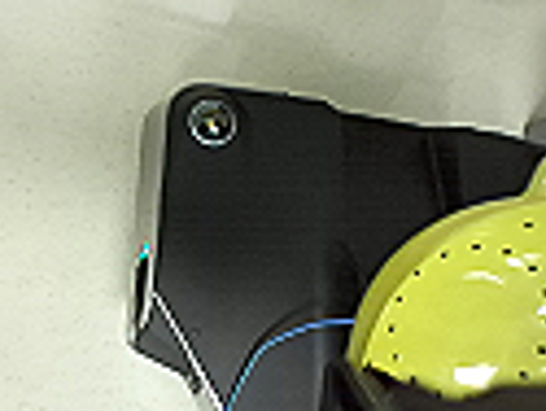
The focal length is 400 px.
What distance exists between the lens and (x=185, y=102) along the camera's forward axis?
18.12 inches

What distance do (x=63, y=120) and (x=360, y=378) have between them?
2.378 ft

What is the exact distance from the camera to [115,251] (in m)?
0.69

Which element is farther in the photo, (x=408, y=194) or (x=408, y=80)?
(x=408, y=80)

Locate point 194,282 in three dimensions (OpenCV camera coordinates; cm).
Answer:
(-8.3, 8.1, 42.3)

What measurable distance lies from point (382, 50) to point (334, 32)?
0.12 metres

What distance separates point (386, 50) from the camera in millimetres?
911

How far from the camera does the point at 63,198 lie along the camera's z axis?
68.2cm

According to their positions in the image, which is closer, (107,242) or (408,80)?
(107,242)

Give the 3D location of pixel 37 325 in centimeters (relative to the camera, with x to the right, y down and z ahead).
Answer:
(-38.7, 19.8, 65.7)

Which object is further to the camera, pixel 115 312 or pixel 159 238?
pixel 115 312

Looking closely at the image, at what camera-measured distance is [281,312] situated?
437 millimetres

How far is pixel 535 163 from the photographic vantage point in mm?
618

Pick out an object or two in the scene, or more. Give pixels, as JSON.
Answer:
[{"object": "yellow-green bowl", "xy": [508, 308]}]

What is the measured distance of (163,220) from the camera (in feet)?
1.41

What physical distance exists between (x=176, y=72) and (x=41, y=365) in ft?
1.84

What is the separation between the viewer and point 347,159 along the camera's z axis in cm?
55.8

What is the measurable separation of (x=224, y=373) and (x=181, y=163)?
0.754 ft
